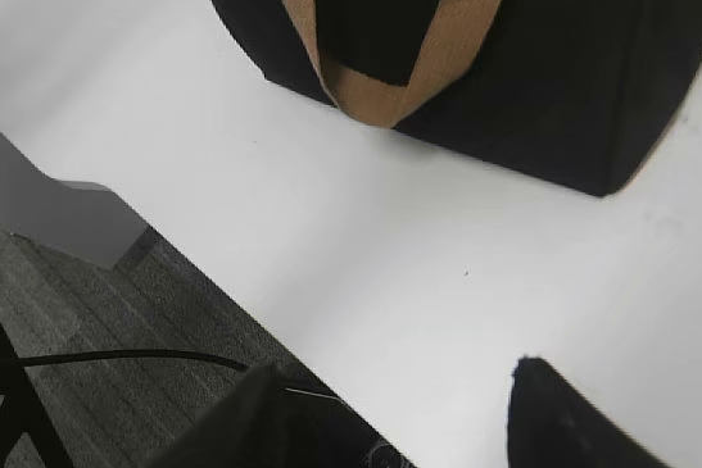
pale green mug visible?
No.
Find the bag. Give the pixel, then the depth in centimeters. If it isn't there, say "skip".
(555, 87), 27.7 cm
